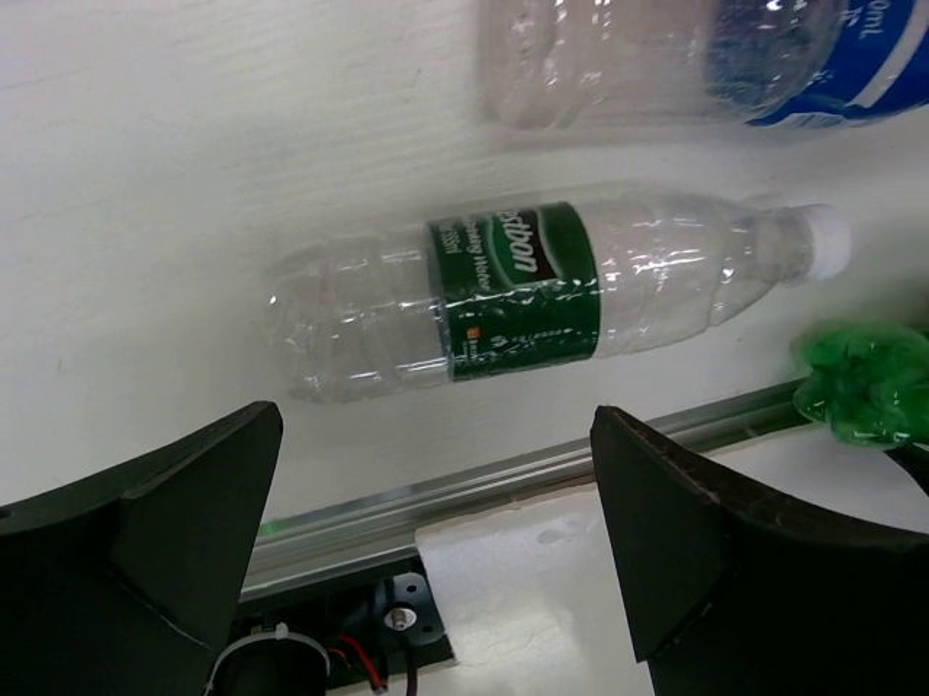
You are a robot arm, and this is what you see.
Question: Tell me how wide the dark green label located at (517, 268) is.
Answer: 5.3 centimeters

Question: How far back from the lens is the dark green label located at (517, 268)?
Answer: 19.3 centimeters

